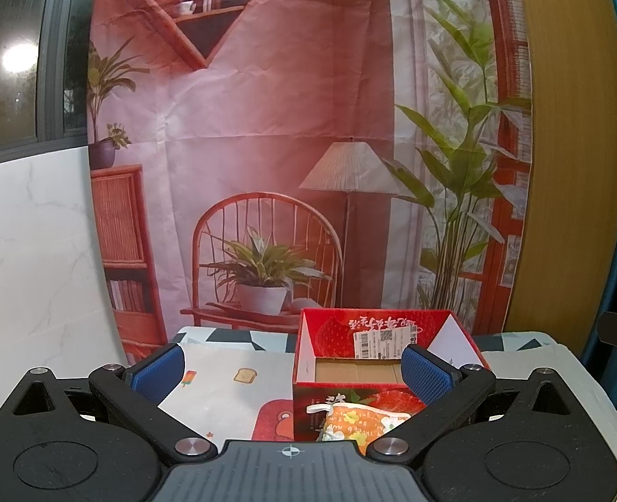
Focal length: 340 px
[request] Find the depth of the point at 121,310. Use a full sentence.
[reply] In this image, the depth of the point at 121,310 is roughly 0.985 m.
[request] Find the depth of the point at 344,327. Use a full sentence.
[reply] In this image, the depth of the point at 344,327 is roughly 0.663 m.
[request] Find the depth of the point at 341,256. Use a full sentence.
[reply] In this image, the depth of the point at 341,256 is roughly 0.898 m.
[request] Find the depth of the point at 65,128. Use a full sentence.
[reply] In this image, the depth of the point at 65,128 is roughly 1.118 m.
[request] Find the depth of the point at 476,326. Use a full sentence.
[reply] In this image, the depth of the point at 476,326 is roughly 0.915 m.
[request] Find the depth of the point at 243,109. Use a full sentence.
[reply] In this image, the depth of the point at 243,109 is roughly 0.801 m.
